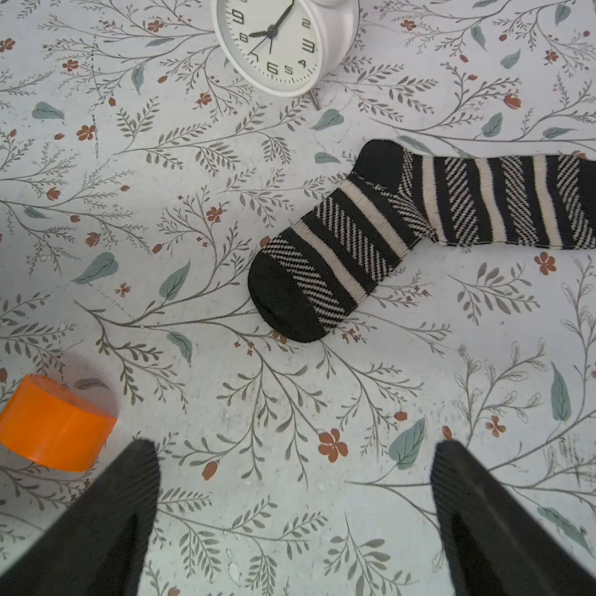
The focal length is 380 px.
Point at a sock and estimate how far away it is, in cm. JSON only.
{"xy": [544, 201], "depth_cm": 31.5}
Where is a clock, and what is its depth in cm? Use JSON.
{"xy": [285, 1], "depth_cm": 28.2}
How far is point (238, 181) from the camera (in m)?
0.327
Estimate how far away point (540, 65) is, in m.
0.378
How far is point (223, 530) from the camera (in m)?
0.234
